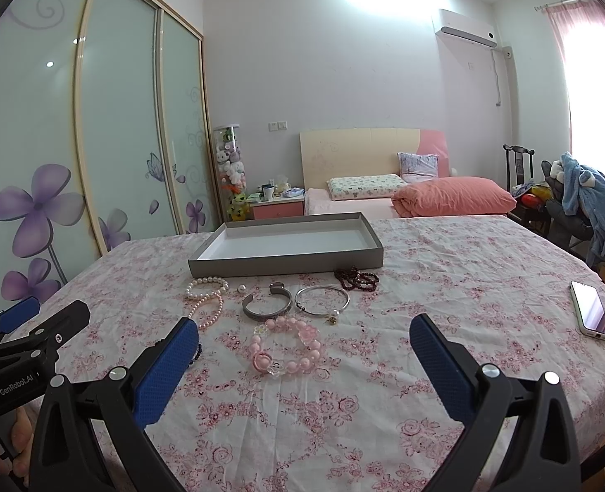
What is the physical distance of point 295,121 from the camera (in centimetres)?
221.7

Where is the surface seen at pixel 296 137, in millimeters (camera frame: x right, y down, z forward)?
(-58, -1034, 2275)

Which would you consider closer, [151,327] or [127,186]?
[151,327]

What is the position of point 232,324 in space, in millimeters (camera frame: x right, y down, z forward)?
(-88, 99, 302)

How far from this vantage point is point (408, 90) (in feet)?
6.721

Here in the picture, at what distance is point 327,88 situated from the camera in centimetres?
208.5

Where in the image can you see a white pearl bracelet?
[206, 287]

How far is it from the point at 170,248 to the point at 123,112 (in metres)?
1.108

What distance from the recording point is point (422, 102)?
2086mm

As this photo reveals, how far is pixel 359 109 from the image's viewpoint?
2160mm

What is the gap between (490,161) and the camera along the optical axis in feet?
7.438

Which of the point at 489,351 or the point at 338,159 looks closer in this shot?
the point at 489,351

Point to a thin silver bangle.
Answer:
(324, 301)

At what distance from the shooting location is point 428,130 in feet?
7.026

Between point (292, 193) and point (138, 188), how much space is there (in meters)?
1.320

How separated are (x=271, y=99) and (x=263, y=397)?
97.68 inches

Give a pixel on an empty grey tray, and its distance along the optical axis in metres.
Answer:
(284, 267), 0.399 metres

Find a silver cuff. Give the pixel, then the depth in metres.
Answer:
(268, 306), 0.334 metres

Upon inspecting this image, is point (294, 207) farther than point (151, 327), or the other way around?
point (294, 207)

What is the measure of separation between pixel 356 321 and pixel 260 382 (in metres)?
0.132

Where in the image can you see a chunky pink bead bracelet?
[287,346]

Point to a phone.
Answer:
(592, 315)

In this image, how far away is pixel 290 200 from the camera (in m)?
2.136
